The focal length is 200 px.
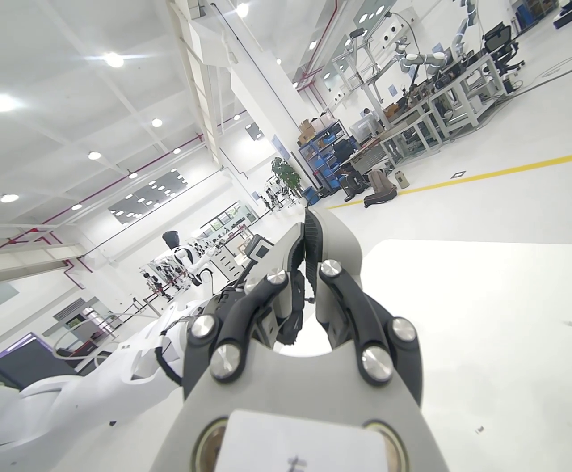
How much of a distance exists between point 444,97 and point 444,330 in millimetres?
4063

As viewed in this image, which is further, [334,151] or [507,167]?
[334,151]

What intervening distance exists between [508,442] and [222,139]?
23.830 ft

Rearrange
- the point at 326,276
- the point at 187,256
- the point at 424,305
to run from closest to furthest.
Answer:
the point at 326,276
the point at 424,305
the point at 187,256

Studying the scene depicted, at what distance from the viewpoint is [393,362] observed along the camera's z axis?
0.065 m

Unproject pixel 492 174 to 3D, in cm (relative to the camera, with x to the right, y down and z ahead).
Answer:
(175.7, -43.6, 185.1)

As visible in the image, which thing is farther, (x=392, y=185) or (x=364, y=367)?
(x=392, y=185)

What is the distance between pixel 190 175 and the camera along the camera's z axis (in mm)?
6332

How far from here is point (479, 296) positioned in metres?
0.406

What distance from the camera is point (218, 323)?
0.073 m

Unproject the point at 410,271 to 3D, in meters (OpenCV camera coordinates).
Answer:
(0.311, 0.149, 0.578)

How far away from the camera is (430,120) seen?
3.165 m

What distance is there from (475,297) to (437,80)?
12.507 ft

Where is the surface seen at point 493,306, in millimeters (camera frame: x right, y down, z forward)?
(361, 162, 377)

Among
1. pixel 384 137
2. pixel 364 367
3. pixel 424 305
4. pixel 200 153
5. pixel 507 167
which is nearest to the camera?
pixel 364 367

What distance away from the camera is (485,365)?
31.7cm

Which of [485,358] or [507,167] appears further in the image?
[507,167]

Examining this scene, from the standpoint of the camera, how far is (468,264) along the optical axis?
48.3 centimetres

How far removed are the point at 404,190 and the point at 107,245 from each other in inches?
298.92

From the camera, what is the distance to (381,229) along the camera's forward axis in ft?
7.481

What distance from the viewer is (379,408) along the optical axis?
53 mm

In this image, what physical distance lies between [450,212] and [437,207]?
19.0cm

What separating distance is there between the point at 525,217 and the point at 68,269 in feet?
28.682
